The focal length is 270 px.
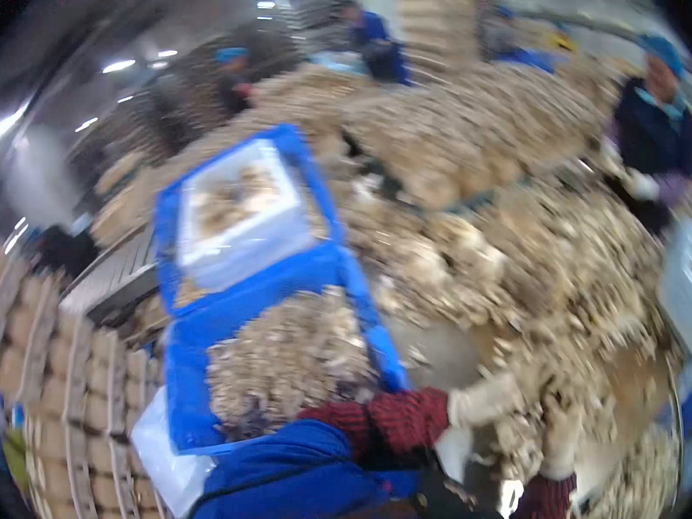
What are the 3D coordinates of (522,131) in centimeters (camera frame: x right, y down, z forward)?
(50.0, -37.0, 57.1)

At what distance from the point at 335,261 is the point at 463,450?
0.541m

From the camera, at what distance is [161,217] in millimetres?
939

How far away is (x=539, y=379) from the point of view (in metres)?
0.273

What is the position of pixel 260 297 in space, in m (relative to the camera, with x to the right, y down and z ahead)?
(-0.249, 0.108, 0.742)

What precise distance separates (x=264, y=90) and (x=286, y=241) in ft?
4.360

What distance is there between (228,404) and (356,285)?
0.520m

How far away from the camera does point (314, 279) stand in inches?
30.13

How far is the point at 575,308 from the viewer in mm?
501

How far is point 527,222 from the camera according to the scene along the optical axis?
2.085 ft

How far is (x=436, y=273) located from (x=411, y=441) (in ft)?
1.338

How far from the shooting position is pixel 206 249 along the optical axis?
1.868ft

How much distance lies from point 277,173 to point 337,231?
0.224 metres

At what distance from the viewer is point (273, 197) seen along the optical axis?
608 mm

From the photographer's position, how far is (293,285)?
0.757m

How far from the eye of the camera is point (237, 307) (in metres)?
0.729

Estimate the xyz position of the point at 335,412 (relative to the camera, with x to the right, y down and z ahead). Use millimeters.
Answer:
(-15, 211, 325)
